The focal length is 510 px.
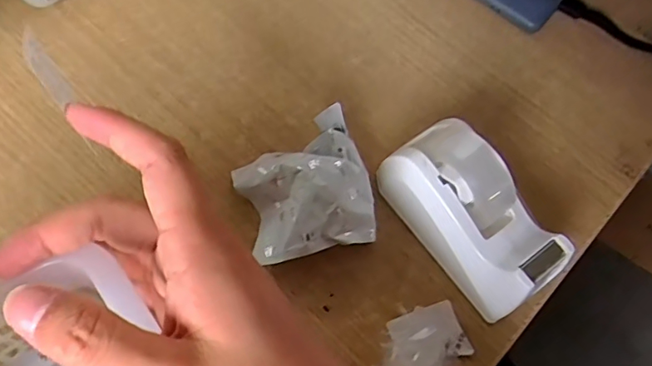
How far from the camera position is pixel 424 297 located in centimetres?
30.7

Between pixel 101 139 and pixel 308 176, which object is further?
pixel 308 176

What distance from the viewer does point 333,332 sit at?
0.301m

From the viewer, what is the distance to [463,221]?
0.891ft

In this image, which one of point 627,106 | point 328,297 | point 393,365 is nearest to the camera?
point 393,365

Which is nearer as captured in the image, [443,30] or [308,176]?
[308,176]

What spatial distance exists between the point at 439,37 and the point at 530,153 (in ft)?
0.353

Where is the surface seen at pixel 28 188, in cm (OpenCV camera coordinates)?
(-19.7, 0.4, 33.6)

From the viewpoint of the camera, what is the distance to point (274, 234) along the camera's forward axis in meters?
0.306

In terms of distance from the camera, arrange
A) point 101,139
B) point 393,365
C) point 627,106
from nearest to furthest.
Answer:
point 101,139 → point 393,365 → point 627,106

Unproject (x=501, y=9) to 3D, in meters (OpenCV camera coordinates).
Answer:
(0.131, -0.129, 0.377)

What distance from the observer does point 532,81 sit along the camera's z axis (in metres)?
0.363

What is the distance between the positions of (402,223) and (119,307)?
0.173m

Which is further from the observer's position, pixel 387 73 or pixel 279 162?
pixel 387 73

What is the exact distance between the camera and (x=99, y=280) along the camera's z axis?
0.737ft

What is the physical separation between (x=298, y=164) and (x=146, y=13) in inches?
7.22

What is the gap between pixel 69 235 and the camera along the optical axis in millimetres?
218

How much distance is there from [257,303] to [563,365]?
1626mm

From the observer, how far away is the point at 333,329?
0.301 metres

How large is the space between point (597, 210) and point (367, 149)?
0.154 m

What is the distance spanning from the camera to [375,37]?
1.230 ft

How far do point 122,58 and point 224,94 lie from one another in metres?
0.083

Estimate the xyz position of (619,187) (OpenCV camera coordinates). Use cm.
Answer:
(19.6, 0.3, 33.9)
